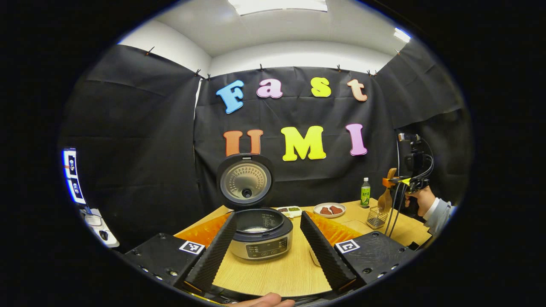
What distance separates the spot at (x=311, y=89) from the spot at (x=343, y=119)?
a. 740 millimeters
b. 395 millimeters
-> b
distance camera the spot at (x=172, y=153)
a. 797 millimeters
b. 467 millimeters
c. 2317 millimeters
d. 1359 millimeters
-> a
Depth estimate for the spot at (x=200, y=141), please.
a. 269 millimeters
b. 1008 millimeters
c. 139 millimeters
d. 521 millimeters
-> b
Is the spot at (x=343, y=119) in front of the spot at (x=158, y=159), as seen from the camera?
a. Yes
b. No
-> b
